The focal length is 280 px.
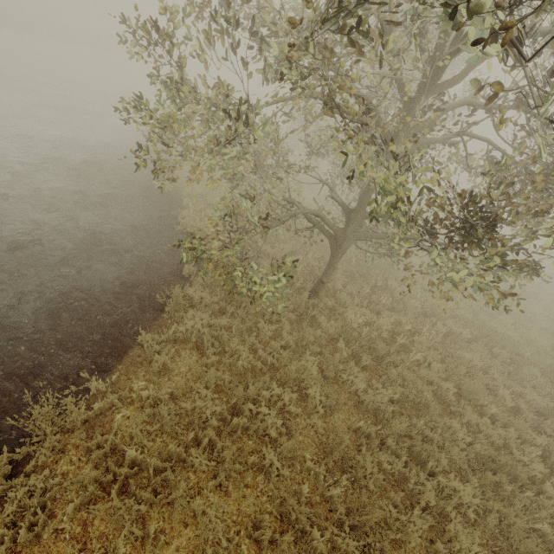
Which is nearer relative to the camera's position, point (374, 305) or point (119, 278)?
point (119, 278)

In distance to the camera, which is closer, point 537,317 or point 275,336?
point 275,336

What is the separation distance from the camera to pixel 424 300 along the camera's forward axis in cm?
990

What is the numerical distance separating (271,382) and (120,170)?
10229mm

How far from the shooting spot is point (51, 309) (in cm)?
520

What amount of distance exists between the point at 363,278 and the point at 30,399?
9.29 m

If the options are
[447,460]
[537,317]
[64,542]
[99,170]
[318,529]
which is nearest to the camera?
[64,542]

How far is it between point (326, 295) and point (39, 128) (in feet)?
43.8

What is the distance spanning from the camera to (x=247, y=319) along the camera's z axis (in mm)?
6355

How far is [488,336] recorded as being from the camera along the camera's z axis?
29.8 ft

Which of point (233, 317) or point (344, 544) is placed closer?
point (344, 544)

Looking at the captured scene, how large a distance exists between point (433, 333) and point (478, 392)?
1737mm

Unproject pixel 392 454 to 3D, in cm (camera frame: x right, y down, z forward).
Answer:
(212, 326, 508)

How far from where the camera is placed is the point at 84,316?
17.4 ft

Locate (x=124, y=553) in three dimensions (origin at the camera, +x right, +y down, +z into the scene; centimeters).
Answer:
(-173, 312, 313)

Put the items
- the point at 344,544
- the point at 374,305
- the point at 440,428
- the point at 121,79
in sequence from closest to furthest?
the point at 344,544 < the point at 440,428 < the point at 374,305 < the point at 121,79

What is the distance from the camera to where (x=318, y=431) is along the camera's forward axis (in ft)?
15.8

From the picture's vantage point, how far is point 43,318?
5.02 metres

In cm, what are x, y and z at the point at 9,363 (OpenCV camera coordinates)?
(-411, 133, 426)

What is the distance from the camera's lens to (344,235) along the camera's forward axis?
665 centimetres

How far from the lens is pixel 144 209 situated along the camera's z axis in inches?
356

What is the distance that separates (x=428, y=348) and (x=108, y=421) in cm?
793

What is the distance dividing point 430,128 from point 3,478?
8.57 m
